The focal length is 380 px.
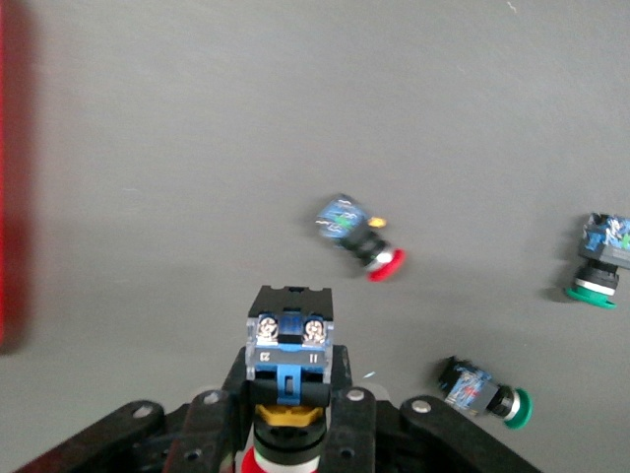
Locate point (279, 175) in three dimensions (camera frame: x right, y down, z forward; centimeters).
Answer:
(-3.4, -5.6, 33.0)

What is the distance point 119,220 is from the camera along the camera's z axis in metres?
0.339

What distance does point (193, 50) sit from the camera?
1.005 ft

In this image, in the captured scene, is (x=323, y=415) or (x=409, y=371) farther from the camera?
(x=409, y=371)

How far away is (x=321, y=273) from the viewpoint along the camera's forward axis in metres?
0.351

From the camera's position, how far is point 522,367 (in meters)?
0.373

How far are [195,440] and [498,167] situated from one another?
0.321 metres

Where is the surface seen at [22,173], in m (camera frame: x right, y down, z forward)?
(-0.258, -0.058, 0.329)

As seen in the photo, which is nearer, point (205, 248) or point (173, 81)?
point (173, 81)

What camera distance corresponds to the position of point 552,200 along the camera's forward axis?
0.335 meters

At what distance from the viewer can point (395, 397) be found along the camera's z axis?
381 mm

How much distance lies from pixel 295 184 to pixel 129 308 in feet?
0.646

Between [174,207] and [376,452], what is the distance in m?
0.285

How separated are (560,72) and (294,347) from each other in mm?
328

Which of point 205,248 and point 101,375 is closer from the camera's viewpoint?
point 205,248

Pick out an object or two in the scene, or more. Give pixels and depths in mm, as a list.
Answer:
- red-capped button (287,340): 121 mm

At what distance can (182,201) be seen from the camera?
33.5 centimetres

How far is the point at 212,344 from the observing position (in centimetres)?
36.7
